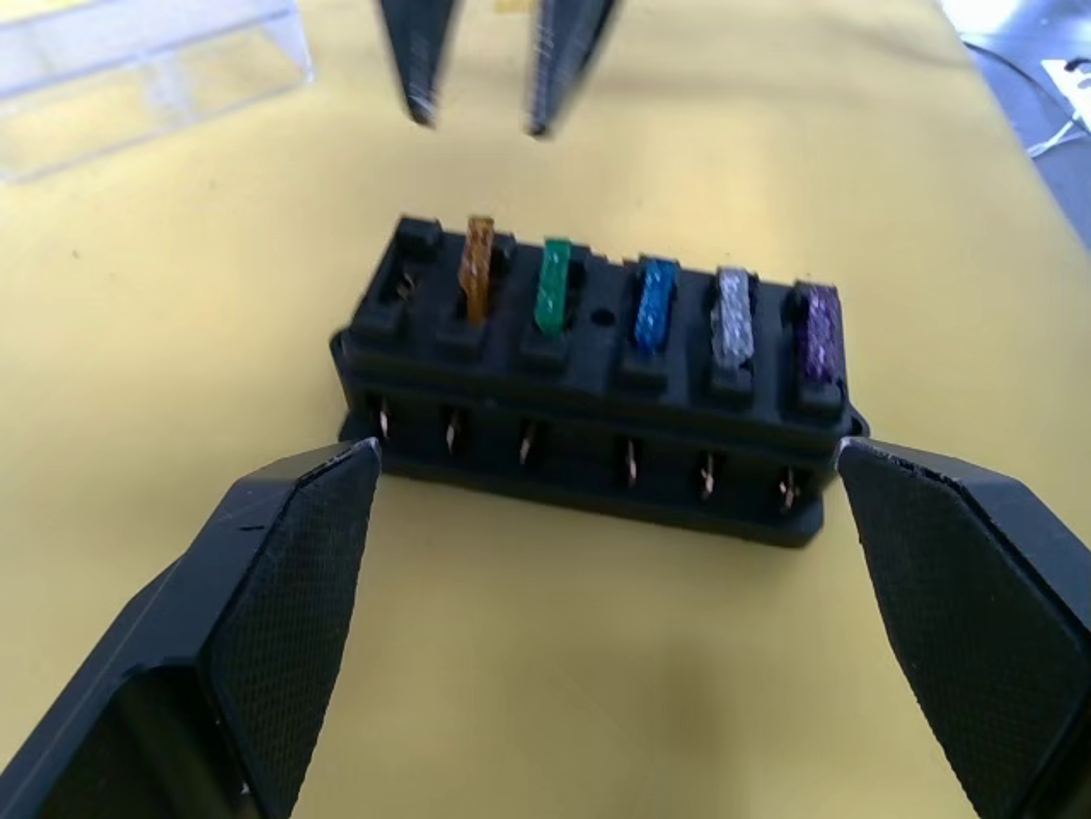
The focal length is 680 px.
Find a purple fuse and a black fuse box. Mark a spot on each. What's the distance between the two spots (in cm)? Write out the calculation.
Purple fuse: pixel (820, 340), depth ≈ 11.9 cm
Black fuse box: pixel (570, 418), depth ≈ 12.3 cm
Difference across the image ≈ 4.6 cm
Depth difference = 12.3 - 11.9 = 0.4 cm
Straight-line distance = √(difference across the image² + depth difference²) = √(4.6² + 0.4²) = 4.6 cm
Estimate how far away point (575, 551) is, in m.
0.13
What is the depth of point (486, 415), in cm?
12.7
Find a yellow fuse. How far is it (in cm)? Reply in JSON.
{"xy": [479, 234], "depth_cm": 12.9}
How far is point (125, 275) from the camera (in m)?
0.16
